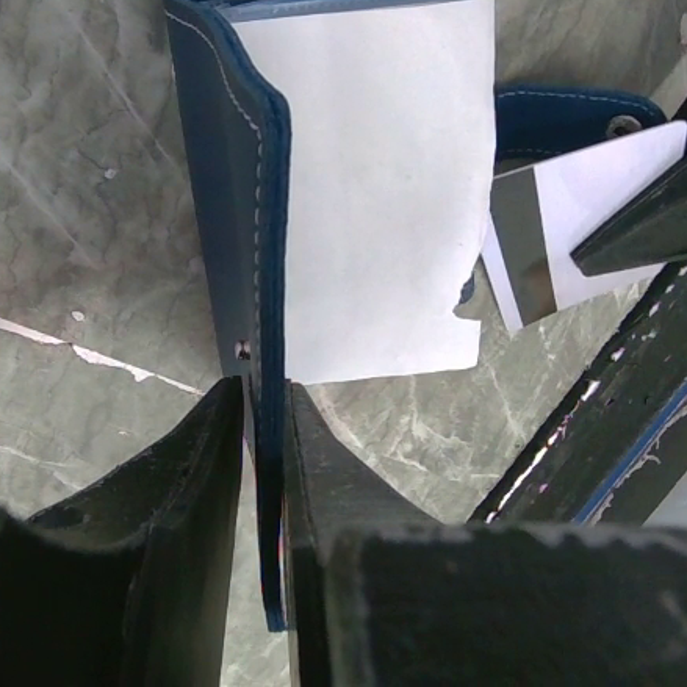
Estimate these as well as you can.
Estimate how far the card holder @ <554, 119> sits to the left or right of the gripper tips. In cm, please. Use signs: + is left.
-7.9
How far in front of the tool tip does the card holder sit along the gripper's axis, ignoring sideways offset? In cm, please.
8.0
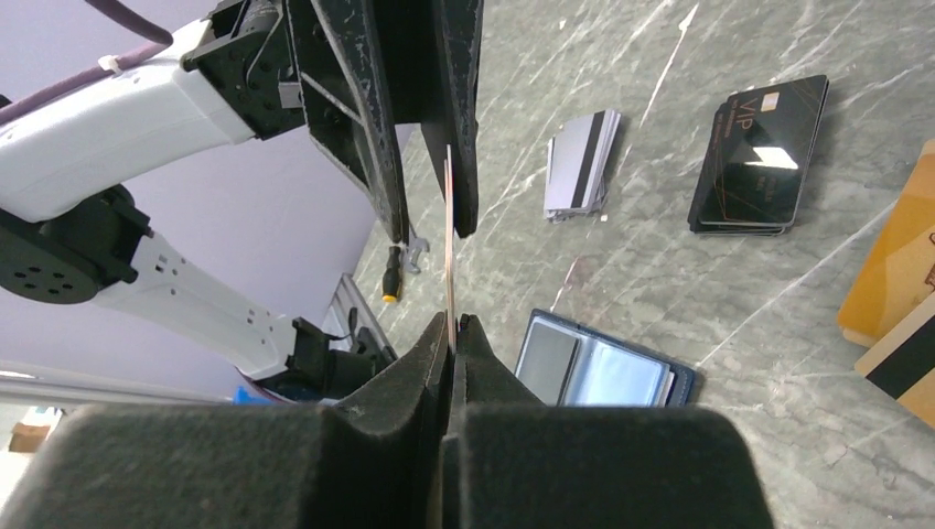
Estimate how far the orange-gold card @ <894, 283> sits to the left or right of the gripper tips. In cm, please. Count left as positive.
-19.0
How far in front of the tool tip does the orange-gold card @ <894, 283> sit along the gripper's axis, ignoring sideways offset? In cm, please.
4.6
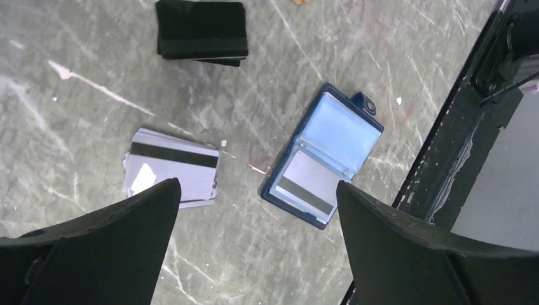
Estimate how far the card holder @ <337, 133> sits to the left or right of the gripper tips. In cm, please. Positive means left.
-8.9
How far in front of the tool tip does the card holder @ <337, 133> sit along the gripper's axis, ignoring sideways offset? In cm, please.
15.2
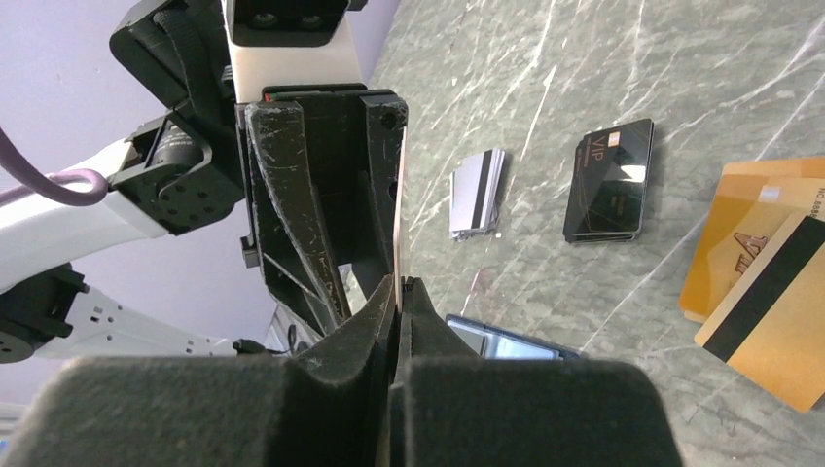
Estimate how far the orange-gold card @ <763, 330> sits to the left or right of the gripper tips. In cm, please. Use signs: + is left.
-18.2
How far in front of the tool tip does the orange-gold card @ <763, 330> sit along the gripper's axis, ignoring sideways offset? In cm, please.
1.8
